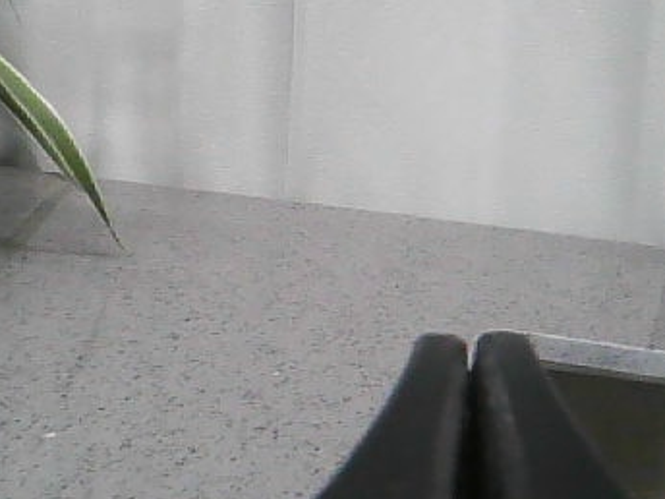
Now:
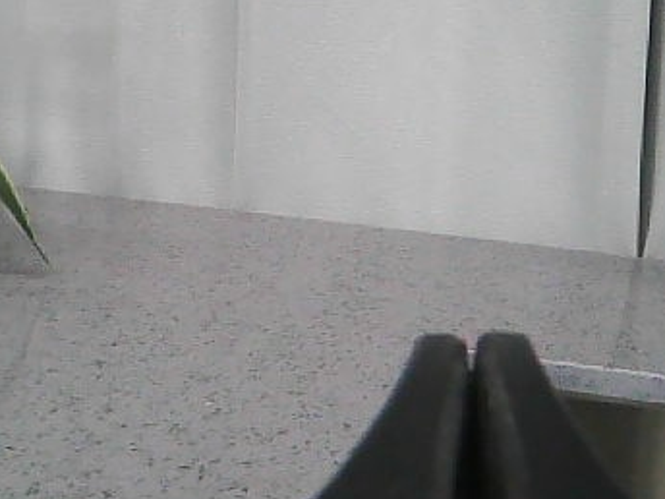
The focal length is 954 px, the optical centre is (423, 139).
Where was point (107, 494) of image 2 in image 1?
[192, 449]
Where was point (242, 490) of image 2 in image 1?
[314, 449]
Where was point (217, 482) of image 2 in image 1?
[291, 441]
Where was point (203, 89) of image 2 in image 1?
[260, 86]
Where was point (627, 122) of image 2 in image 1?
out of view
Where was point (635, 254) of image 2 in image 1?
out of view
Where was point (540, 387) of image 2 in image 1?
on the gripper
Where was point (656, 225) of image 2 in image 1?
out of view
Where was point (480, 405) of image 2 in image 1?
on the gripper
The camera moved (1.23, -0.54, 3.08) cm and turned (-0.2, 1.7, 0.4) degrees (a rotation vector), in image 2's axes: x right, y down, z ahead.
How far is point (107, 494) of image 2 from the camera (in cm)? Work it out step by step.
In image 1: (192, 449)
Lens distortion: small
Corrected for the turn = (192, 449) rotated by (0.2, -1.7, -0.4) degrees = (164, 449)
Shift in x = 164 - 107 = 57 px
Pixels from centre = 164 - 423 = -259 px
Depth = (focal length * move right - pixels from centre * move ahead) / shift = (954 * 1.23 - (-259) * 3.08) / 57 = (1173.42 - (-797.72)) / 57 = 1971.14 / 57 = 34.6 cm
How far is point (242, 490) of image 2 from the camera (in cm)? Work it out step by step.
In image 1: (314, 449)
Lens distortion: small
Corrected for the turn = (314, 449) rotated by (0.2, -1.7, -0.4) degrees = (288, 447)
Shift in x = 288 - 242 = 46 px
Pixels from centre = 288 - 423 = -135 px
Depth = (focal length * move right - pixels from centre * move ahead) / shift = (954 * 1.23 - (-135) * 3.08) / 46 = (1173.42 - (-415.8)) / 46 = 1589.22 / 46 = 34.5 cm
